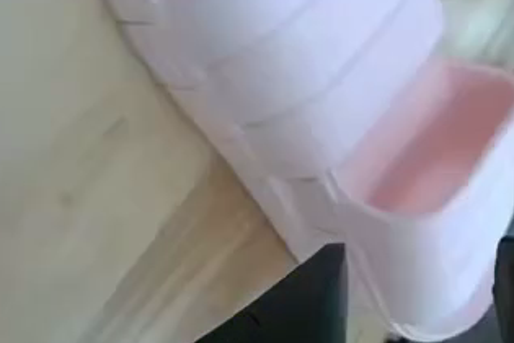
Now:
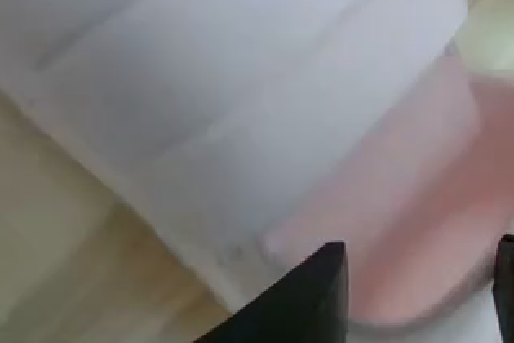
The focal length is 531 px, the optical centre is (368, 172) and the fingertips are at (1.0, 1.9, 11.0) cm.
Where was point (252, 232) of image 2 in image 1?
[324, 168]
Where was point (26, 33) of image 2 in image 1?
[203, 49]
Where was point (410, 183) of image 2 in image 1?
[407, 138]
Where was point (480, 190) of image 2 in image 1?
[454, 141]
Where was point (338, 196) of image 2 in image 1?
[370, 146]
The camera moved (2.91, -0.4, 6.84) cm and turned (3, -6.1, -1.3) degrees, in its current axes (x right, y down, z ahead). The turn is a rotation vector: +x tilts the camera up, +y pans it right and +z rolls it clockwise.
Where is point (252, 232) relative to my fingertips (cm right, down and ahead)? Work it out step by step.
Same point in image 1: (324, 168)
Lens distortion: small
Corrected for the turn = (324, 168) rotated by (-3, 6.1, 1.3) degrees = (380, 195)
Disparity in x = 380 - 252 = 128 px
Pixels from centre = 380 - 368 = 12 px
Depth = (focal length × move right - pixels from centre × move ahead) / disparity = (531 × 2.91 - 12 × 6.84) / 128 = (1545.21 - 82.08) / 128 = 1463.13 / 128 = 11.4 cm
Right of the camera = (x - centre x) × depth / focal length = (252 - 368) × 11.4 / 531 = -2.5 cm
Down from the camera = (y - centre y) × depth / focal length = (232 - 172) × 11.4 / 531 = 1.3 cm
From the fingertips = (right, down, depth) - fingertips = (-2.5, 1.3, 11.4) - (1.0, 1.9, 11.0) = (-3.5, -0.6, 0.4) cm
Between the fingers? maybe
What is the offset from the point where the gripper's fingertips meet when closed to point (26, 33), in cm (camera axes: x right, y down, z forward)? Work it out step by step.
Same point in image 1: (203, 49)
Lens distortion: small
Corrected for the turn = (203, 49) rotated by (-3, 6.1, 1.3) degrees = (267, 78)
Disparity in x = 267 - 26 = 241 px
Pixels from centre = 267 - 368 = -101 px
Depth = (focal length × move right - pixels from centre × move ahead) / disparity = (531 × 2.91 - (-101) × 6.84) / 241 = (1545.21 - (-690.84)) / 241 = 2236.05 / 241 = 9.3 cm
Right of the camera = (x - centre x) × depth / focal length = (26 - 368) × 9.3 / 531 = -6.0 cm
Down from the camera = (y - centre y) × depth / focal length = (33 - 172) × 9.3 / 531 = -2.4 cm
From the fingertips = (right, down, depth) - fingertips = (-6.0, -2.4, 9.3) - (1.0, 1.9, 11.0) = (-7.0, -4.3, -1.7) cm
Between the fingers? no
